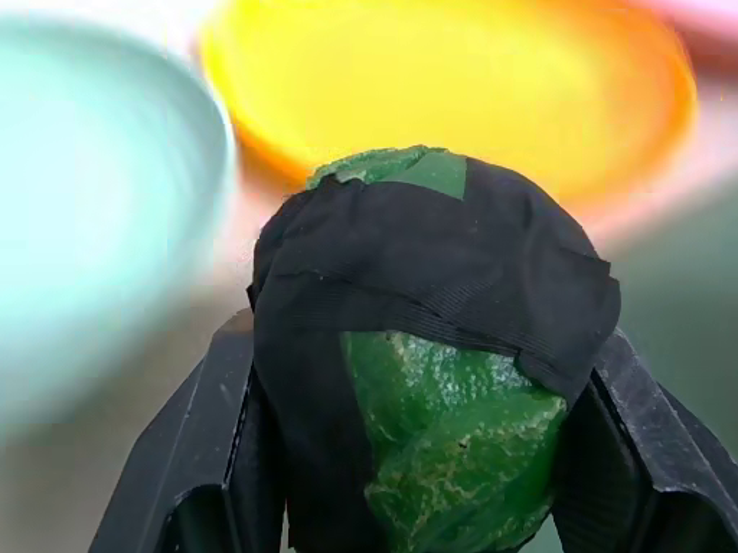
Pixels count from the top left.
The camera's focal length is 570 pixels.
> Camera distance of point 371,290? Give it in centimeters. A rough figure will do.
6 centimeters.
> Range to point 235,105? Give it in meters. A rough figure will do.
0.20 meters.
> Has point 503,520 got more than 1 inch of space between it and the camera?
Yep.
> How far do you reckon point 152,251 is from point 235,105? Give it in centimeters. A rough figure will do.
7 centimeters.
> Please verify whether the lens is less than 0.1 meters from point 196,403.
Yep.
